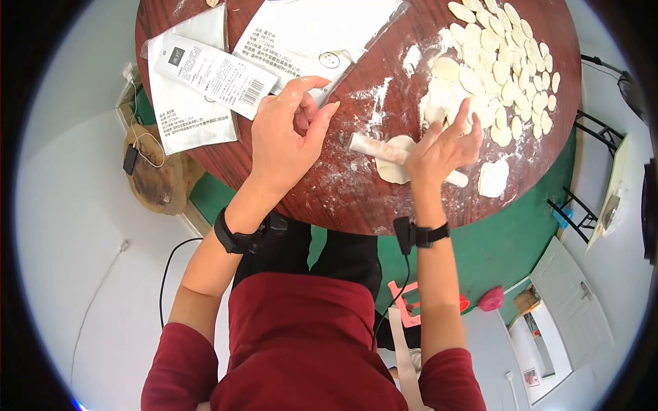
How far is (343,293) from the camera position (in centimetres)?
43.2

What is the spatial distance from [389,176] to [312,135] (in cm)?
20.9

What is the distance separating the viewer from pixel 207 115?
27.6 centimetres

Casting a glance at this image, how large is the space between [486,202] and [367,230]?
321mm

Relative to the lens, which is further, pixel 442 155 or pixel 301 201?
pixel 301 201

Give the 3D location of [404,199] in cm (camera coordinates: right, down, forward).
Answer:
(13.7, -2.5, 42.7)

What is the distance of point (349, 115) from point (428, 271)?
29.1 centimetres

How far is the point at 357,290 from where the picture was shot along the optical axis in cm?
46.5

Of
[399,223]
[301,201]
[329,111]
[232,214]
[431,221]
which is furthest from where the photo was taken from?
[301,201]

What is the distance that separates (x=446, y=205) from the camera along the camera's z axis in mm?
443

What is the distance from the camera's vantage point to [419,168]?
31.5 cm

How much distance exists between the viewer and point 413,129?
1.108 feet

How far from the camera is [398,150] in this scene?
337mm

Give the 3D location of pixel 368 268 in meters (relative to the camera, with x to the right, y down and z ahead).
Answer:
(0.074, 0.145, 0.517)

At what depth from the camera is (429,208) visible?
325 millimetres

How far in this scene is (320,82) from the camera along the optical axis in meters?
0.189

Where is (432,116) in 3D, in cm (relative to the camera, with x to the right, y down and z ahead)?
(16.1, -16.5, 31.5)

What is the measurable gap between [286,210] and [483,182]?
45.5 cm

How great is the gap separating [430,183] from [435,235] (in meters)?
0.086

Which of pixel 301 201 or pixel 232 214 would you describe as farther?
pixel 301 201

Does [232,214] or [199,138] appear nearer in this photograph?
[232,214]

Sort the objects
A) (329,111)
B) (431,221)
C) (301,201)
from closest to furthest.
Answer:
1. (329,111)
2. (431,221)
3. (301,201)

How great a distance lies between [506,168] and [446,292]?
0.344 m
